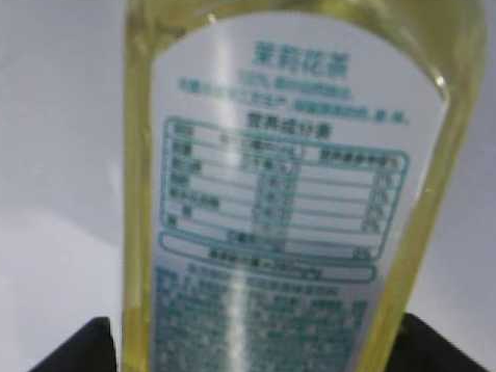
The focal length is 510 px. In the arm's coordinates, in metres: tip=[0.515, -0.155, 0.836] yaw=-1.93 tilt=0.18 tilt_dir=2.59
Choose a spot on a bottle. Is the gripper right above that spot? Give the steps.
Bottle: pixel (298, 120)
Spot straight below the gripper: (249, 329)
Error right in the picture ≈ 0.007 m
Error up in the picture ≈ 0.061 m
Picture right, in the arm's axes = (cos(yaw), sin(yaw)) = (cos(-1.93), sin(-1.93)) = (-0.352, -0.936)
Picture up, in the arm's axes = (-sin(yaw), cos(yaw)) = (0.936, -0.352)
Move = error right × picture right + error up × picture up = 0.007 × (-0.352, -0.936) + 0.061 × (0.936, -0.352) = (0.055, -0.028) m
Target = tip + move = (0.515, -0.155) + (0.055, -0.028) = (0.570, -0.183) m
Length of the move = √(0.055² + (-0.028)²) = 0.062 m
Lined up (within 0.02 m)? 0.062 ≥ 0.02, so no
